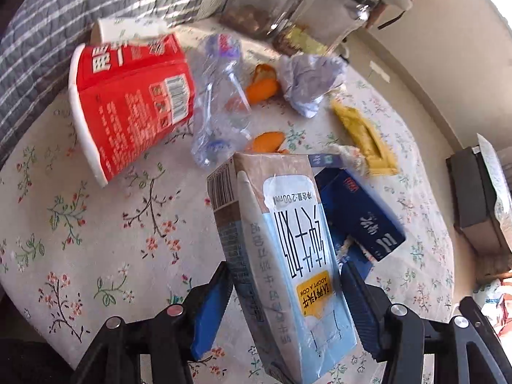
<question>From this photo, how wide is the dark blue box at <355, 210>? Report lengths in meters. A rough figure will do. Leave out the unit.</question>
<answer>0.05</answer>
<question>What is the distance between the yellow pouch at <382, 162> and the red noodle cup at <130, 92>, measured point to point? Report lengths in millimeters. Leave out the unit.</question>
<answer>273</answer>
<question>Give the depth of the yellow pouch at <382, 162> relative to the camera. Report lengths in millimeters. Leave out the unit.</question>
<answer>263</answer>
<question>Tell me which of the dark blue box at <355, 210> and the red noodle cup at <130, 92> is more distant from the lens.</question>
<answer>dark blue box</answer>
